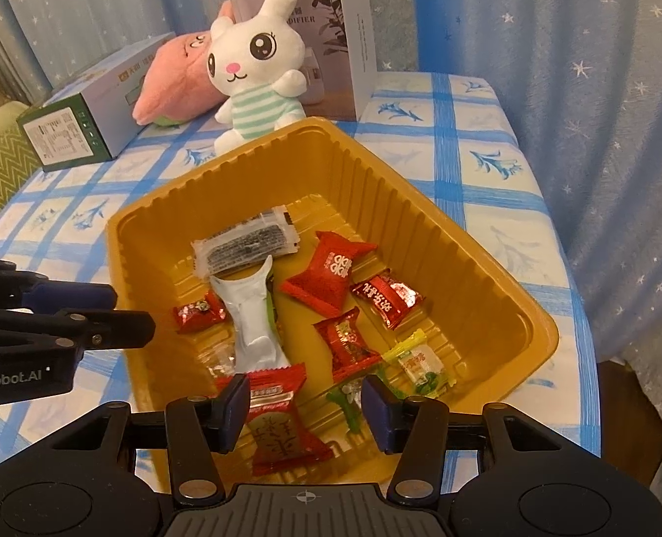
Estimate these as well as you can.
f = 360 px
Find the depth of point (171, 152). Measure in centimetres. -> 45.2 centimetres.
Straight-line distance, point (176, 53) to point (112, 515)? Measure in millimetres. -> 554 millimetres.
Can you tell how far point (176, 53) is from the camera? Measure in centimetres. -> 43.0 centimetres.
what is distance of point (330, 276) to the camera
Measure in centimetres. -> 25.8 centimetres.
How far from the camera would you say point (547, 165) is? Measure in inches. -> 21.9 inches.
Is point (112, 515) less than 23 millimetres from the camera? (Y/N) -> N.
